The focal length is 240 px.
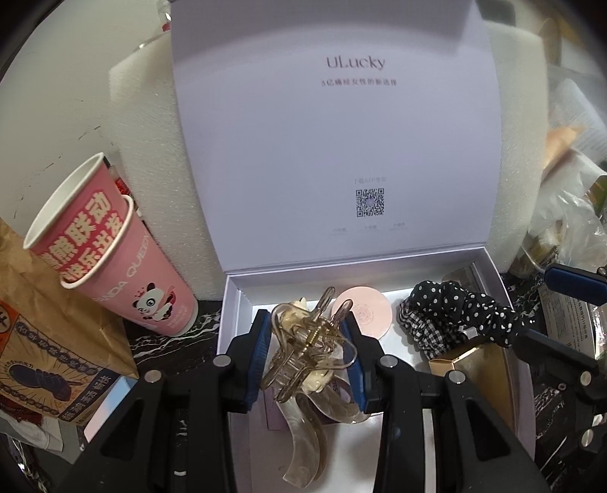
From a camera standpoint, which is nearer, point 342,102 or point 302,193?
point 342,102

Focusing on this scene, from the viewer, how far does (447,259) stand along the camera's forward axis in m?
0.17

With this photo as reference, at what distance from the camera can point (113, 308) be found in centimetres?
13.2

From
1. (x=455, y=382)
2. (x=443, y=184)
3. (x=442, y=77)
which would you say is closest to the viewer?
(x=455, y=382)

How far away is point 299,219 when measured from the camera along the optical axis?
0.15 metres

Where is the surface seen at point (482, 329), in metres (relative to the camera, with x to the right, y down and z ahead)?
(0.113, 0.051, 0.109)

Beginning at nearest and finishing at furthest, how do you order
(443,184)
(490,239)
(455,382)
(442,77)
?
(455,382), (442,77), (443,184), (490,239)

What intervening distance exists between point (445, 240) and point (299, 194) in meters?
0.12

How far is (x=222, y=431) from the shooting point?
0.04 metres

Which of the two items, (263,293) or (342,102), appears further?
(263,293)

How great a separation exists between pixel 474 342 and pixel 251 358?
0.14 meters

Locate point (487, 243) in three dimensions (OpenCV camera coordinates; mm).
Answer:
(171, -5, 169)

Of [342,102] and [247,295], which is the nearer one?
[342,102]

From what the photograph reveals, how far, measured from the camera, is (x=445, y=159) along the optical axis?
128 millimetres

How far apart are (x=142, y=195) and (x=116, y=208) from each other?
3.6 centimetres

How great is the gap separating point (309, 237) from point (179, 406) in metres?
0.13

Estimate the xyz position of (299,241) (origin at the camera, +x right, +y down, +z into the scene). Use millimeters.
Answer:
(-3, -3, 161)

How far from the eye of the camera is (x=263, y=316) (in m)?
0.11

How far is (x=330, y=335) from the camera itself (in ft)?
0.34

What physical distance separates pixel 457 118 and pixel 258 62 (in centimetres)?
12.9

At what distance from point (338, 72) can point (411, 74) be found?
46 mm

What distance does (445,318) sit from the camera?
14.3 cm

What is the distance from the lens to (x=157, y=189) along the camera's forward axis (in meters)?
0.15
